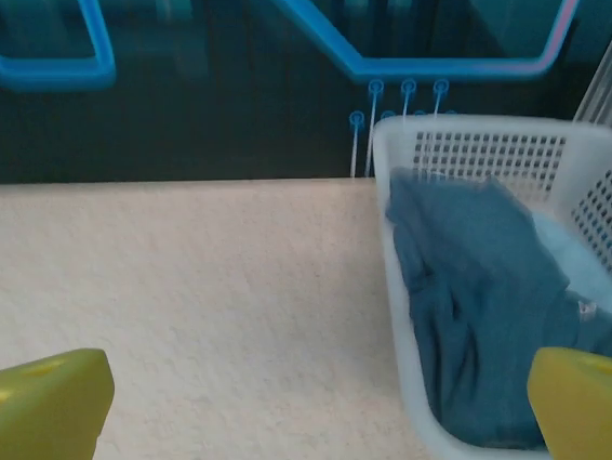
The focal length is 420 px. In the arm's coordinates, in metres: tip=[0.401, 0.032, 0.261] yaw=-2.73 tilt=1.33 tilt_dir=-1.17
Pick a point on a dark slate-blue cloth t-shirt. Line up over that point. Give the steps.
Dark slate-blue cloth t-shirt: pixel (474, 307)
Spot straight below the gripper: below the picture
Error right in the picture ≈ 0.101 m
Error up in the picture ≈ 0.115 m
Picture right, in the arm's axes = (cos(yaw), sin(yaw)) = (cos(-2.73), sin(-2.73)) = (-0.916, -0.400)
Picture up, in the arm's axes = (-sin(yaw), cos(yaw)) = (0.400, -0.916)
Move = error right * picture right + error up * picture up = 0.101 * (-0.916, -0.400) + 0.115 * (0.400, -0.916) = (-0.047, -0.146) m
Goal = tip + move = (0.401, 0.032) + (-0.047, -0.146) = (0.354, -0.114) m
Length of the move = sqrt((-0.047)^2 + (-0.146)^2) = 0.153 m
Lined up before moving (within 0.02 m)? 0.153 >= 0.02, so no
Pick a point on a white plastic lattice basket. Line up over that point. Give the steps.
White plastic lattice basket: pixel (474, 136)
Spot straight below the gripper: below the picture
Error right in the picture ≈ 0.176 m
Error up in the picture ≈ 0.356 m
Picture right, in the arm's axes = (cos(yaw), sin(yaw)) = (cos(-2.73), sin(-2.73)) = (-0.916, -0.400)
Picture up, in the arm's axes = (-sin(yaw), cos(yaw)) = (0.400, -0.916)
Move = error right * picture right + error up * picture up = 0.176 * (-0.916, -0.400) + 0.356 * (0.400, -0.916) = (-0.019, -0.396) m
Goal = tip + move = (0.401, 0.032) + (-0.019, -0.396) = (0.382, -0.364) m
Length of the move = sqrt((-0.019)^2 + (-0.396)^2) = 0.396 m
Lined up before moving (within 0.02 m)? 0.396 >= 0.02, so no
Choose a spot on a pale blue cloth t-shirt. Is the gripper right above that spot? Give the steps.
Pale blue cloth t-shirt: pixel (584, 263)
Spot straight below the gripper: below the picture
Error right in the picture ≈ 0.237 m
Error up in the picture ≈ 0.202 m
Picture right, in the arm's axes = (cos(yaw), sin(yaw)) = (cos(-2.73), sin(-2.73)) = (-0.916, -0.400)
Picture up, in the arm's axes = (-sin(yaw), cos(yaw)) = (0.400, -0.916)
Move = error right * picture right + error up * picture up = 0.237 * (-0.916, -0.400) + 0.202 * (0.400, -0.916) = (-0.136, -0.280) m
Goal = tip + move = (0.401, 0.032) + (-0.136, -0.280) = (0.265, -0.248) m
Length of the move = sqrt((-0.136)^2 + (-0.280)^2) = 0.311 m
Lined up (within 0.02 m)? 0.311 >= 0.02, so no
